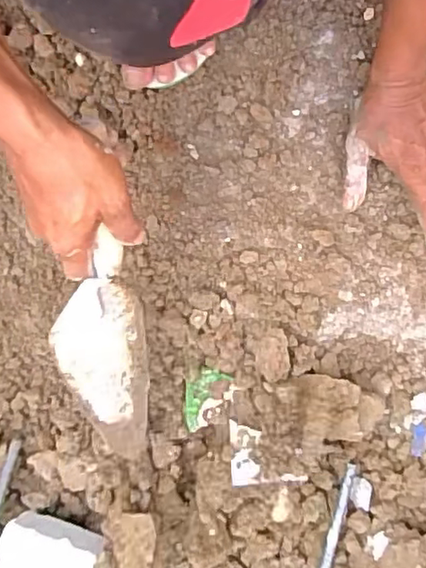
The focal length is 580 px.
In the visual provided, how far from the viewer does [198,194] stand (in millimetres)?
565

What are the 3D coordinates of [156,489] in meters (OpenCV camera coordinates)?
(-0.051, 0.191, 0.606)

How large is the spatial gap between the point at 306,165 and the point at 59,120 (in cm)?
27.0

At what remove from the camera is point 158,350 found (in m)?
0.614

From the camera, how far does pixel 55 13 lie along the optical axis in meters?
0.194

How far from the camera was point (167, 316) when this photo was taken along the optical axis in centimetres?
59.4

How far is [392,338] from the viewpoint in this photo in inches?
23.05

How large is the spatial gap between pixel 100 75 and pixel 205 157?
0.133m

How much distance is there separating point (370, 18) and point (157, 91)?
0.734 ft

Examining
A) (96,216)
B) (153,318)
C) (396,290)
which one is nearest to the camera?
(96,216)

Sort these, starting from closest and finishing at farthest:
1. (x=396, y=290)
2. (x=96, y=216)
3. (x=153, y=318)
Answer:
(x=96, y=216) → (x=396, y=290) → (x=153, y=318)

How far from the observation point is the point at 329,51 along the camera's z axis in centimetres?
53.6

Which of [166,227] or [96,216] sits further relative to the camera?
[166,227]

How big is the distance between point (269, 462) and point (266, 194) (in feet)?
0.772

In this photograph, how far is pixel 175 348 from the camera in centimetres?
61.0

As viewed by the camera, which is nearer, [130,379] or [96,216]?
[96,216]

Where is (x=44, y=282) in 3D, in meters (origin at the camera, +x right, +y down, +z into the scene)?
(-0.176, -0.007, 0.640)

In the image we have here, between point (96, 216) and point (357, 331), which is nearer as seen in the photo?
point (96, 216)

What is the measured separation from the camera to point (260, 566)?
0.605 meters

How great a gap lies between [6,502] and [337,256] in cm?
41.0

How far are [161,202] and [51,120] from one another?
0.743 ft

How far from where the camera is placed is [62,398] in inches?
25.39

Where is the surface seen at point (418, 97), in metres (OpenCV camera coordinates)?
(0.189, -0.171, 0.492)
